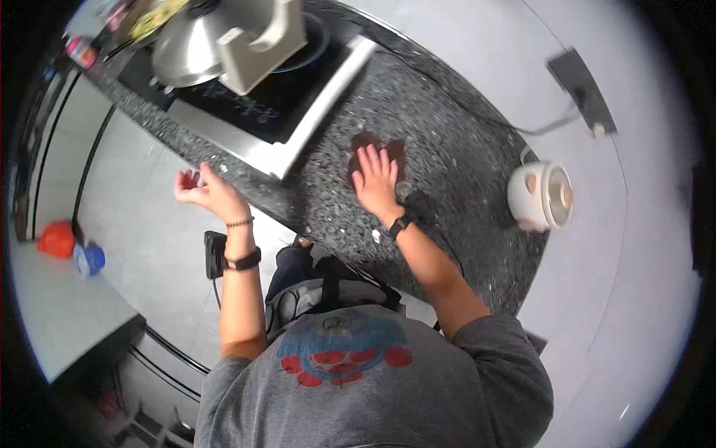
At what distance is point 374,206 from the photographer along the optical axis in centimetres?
48.0

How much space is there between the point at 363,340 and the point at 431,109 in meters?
0.597

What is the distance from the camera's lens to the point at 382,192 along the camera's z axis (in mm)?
487

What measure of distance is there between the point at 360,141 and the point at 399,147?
0.102 meters

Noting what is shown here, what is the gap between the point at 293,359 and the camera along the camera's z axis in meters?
0.196

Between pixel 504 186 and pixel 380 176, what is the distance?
1.478 feet

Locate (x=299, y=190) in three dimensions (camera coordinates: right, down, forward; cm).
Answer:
(-12.8, -6.5, 50.0)

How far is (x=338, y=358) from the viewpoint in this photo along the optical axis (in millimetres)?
197

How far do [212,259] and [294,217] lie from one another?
232mm

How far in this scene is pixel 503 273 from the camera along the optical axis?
645mm

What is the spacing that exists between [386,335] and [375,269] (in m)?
0.314

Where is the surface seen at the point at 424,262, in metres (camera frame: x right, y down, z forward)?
(0.127, 0.080, 0.415)

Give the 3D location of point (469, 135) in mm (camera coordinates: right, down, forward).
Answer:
(341, -254, 602)

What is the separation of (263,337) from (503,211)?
0.739 meters

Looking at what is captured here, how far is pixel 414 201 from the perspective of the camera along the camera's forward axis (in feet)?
1.486

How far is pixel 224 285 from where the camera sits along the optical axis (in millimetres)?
292

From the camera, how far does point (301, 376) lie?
17.2 centimetres

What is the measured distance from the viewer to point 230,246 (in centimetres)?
28.8
